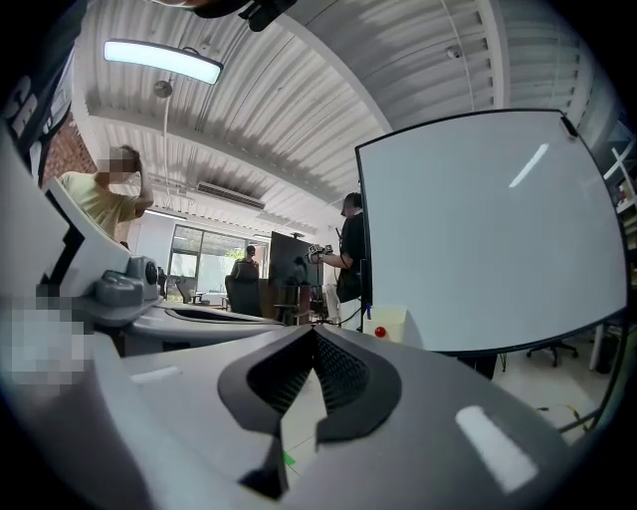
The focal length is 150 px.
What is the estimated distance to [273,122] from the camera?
150.3 centimetres

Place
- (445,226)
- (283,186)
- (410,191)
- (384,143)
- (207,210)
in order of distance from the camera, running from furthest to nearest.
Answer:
1. (207,210)
2. (283,186)
3. (384,143)
4. (410,191)
5. (445,226)

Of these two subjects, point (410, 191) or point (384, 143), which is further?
point (384, 143)

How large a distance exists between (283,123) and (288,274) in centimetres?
200.4

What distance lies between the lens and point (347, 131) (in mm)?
1692

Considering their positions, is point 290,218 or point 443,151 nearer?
point 443,151

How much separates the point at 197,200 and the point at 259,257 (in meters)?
2.974

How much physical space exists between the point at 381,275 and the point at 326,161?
2402mm

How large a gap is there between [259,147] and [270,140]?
23.5cm

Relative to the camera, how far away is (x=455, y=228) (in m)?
0.385

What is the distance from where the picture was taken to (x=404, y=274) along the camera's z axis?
46.1 centimetres

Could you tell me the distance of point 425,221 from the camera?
1.465 ft

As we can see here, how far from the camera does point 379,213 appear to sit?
0.551 meters

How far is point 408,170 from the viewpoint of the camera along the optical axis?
1.647 ft

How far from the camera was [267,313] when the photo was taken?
2046 millimetres

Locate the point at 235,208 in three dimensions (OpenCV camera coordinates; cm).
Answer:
(-184.5, -97.9, 300.6)

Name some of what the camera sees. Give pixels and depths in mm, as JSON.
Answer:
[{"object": "box", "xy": [387, 324], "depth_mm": 363}]

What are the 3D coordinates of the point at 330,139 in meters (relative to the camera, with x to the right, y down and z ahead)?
(0.172, -1.605, 1.837)
